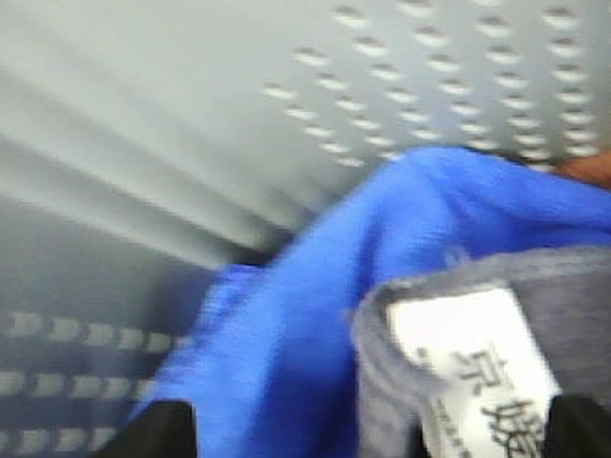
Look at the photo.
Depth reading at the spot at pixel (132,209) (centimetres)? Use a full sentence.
The spot at pixel (132,209) appears at a camera distance of 17.0 centimeters.

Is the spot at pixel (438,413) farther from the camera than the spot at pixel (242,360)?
No.

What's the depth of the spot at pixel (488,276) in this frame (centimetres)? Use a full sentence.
Relative to the camera, the spot at pixel (488,276) sits at a depth of 14.3 centimeters.

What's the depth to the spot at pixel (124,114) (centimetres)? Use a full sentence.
The z-distance from the camera to the spot at pixel (124,114) is 14.7 centimeters.

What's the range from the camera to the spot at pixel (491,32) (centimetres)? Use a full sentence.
From the viewpoint of this photo, the spot at pixel (491,32) is 12.9 centimeters away.

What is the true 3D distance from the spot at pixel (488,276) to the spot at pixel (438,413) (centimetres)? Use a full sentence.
Measured point to point, the spot at pixel (488,276) and the spot at pixel (438,413) are 2.7 centimeters apart.

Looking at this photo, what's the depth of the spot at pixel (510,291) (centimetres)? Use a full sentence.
The distance between the lens and the spot at pixel (510,291) is 14.3 centimeters.

